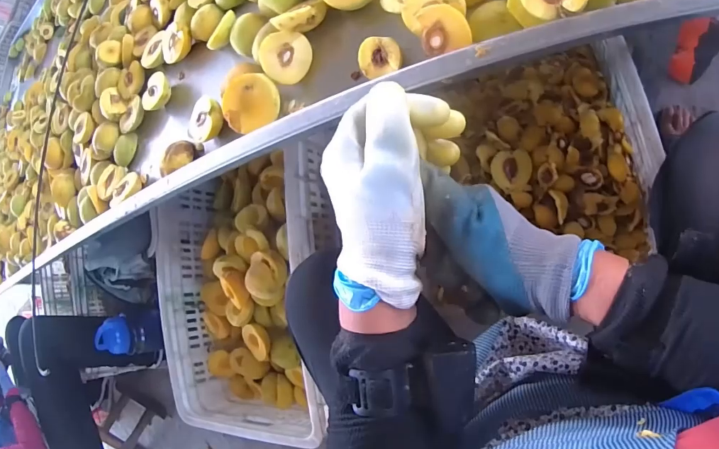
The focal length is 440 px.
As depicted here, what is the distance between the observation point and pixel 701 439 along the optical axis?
5.85 inches

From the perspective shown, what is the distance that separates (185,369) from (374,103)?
2.336 feet

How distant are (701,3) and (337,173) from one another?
12.29 inches

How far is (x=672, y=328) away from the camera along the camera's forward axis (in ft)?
0.641

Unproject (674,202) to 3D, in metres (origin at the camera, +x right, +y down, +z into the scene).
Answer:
(0.232, -0.016, 0.263)

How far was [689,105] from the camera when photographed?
0.574m

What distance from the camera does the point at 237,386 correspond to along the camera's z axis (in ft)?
2.782

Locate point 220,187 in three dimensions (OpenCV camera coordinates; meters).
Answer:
(-0.297, -0.076, 0.892)

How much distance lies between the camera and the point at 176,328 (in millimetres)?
785

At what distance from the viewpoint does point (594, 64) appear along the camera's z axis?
1.880 ft

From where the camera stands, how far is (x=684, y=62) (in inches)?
20.55

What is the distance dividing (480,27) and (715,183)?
9.26 inches

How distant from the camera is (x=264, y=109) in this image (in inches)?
17.97

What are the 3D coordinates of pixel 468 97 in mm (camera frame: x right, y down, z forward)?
(167, -202, 655)

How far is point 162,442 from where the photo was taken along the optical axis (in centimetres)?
123.1

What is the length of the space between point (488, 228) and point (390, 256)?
6.4 centimetres
